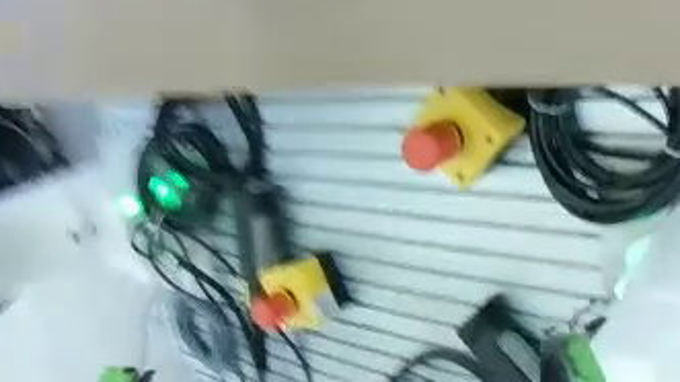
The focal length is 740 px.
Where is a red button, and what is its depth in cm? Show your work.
Pixel: (434, 142)
Opposite edges: (403, 145), (461, 145)
Size in the image = 461 - 403 = 58 px
Physical size: about 4.6 cm
Distance from the camera = focal length * physical size / size in the image = 740 * 4.6 / 58 = 58.7 cm
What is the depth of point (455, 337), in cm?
76.5
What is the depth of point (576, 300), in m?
0.646
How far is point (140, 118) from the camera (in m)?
1.032
